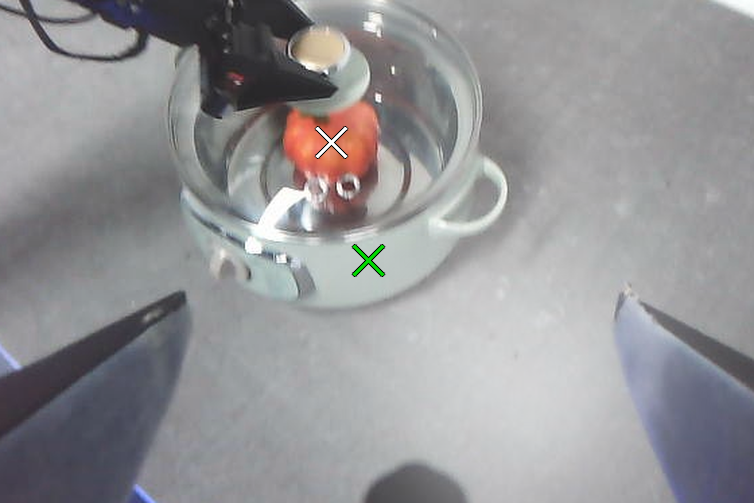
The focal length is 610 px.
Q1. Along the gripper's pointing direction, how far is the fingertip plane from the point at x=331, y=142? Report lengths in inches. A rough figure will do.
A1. approximately 14 inches

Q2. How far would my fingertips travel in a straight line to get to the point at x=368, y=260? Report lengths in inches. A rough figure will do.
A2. approximately 12 inches

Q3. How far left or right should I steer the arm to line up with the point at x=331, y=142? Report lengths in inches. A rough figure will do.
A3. left by 2 inches

